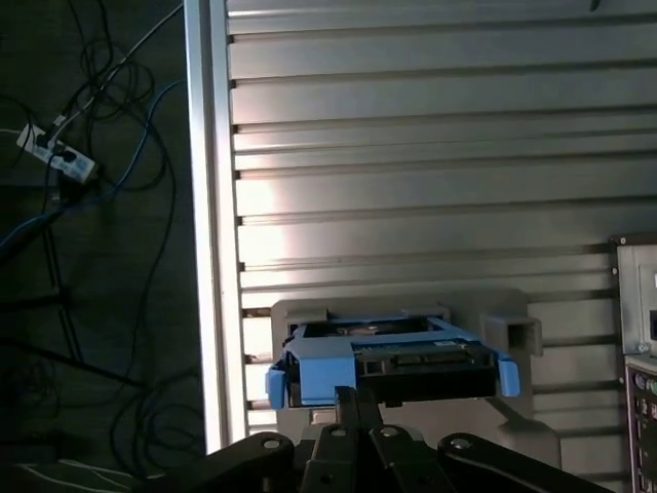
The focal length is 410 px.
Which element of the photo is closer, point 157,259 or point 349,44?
point 349,44

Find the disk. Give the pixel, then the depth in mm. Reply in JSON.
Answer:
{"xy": [411, 359], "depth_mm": 196}

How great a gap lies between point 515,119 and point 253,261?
26.1cm

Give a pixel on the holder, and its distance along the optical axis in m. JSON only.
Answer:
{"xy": [503, 331], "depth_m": 0.305}

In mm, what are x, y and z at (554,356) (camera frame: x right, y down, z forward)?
(197, 91, 350)

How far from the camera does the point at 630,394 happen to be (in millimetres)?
334

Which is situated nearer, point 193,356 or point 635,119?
point 635,119

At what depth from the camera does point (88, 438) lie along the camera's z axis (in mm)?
1175

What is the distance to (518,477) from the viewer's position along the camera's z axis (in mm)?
92

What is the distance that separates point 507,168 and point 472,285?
106mm

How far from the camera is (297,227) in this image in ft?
1.15

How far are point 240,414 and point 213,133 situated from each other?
24.6 cm

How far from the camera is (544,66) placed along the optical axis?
13.93 inches

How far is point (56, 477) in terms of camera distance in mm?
1176

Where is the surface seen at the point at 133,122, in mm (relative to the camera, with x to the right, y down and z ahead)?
(-569, -378, 1178)

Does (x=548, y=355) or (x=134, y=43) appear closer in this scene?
(x=548, y=355)

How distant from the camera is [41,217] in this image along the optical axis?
104.3 cm

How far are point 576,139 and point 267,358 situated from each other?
33.2 cm

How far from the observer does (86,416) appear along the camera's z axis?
1.17 meters
